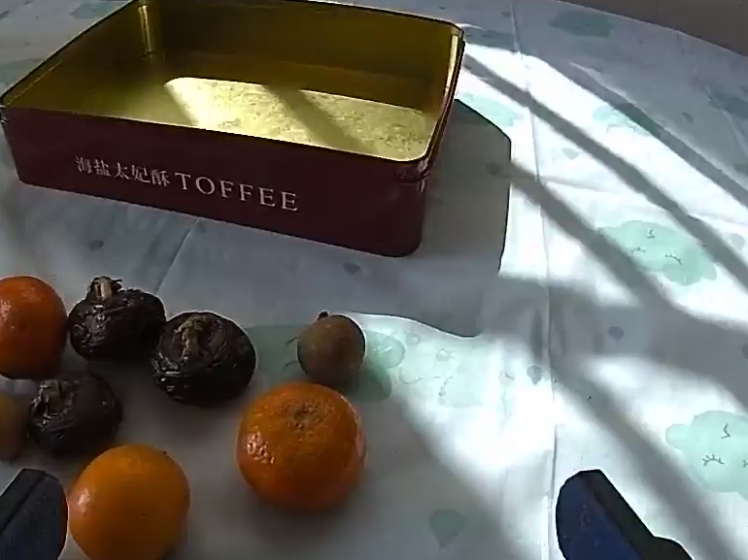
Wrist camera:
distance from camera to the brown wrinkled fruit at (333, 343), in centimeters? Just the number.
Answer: 21.4
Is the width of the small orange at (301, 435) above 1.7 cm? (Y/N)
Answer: Y
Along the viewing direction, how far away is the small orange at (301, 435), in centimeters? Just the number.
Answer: 17.8
